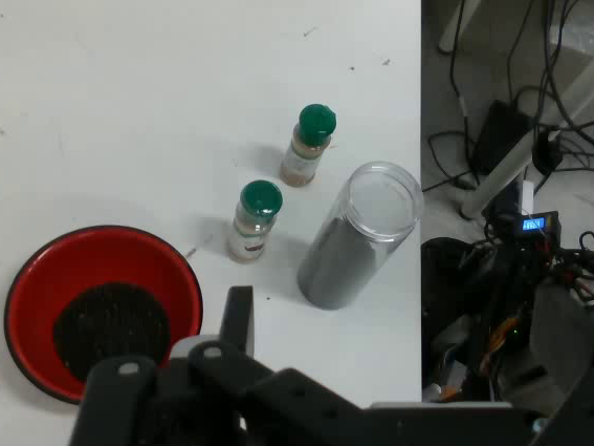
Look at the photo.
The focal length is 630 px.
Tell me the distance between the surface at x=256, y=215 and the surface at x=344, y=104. 253 mm
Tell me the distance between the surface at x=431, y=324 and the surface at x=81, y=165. 663 mm
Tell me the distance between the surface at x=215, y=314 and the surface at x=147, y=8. 376 mm
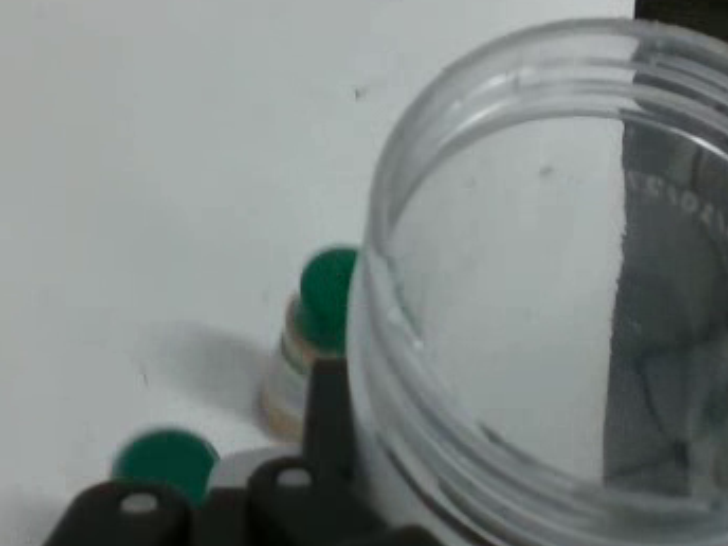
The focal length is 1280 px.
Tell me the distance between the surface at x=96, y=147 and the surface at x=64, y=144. 15 mm
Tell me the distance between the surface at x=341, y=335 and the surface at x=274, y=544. 337 mm
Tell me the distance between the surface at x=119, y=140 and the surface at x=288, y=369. 173 mm
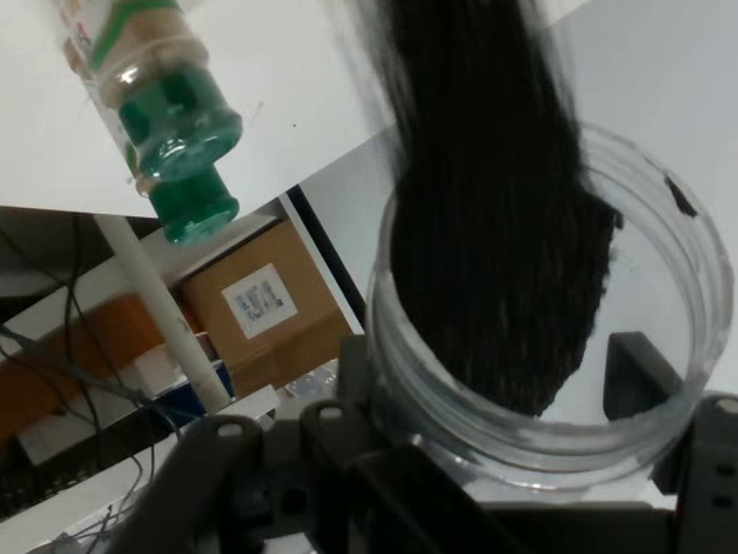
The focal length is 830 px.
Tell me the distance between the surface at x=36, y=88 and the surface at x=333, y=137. 377 mm
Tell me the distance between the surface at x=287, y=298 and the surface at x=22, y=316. 404 mm
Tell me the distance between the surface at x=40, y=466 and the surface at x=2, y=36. 1152 mm
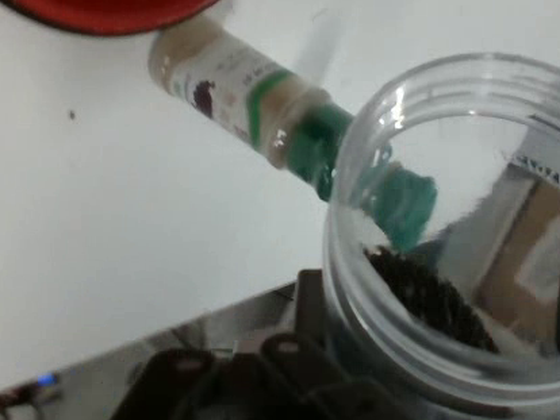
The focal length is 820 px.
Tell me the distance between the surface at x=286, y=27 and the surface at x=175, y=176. 95 mm
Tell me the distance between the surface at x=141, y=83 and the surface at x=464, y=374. 254 mm
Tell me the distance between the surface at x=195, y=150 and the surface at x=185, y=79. 75 mm
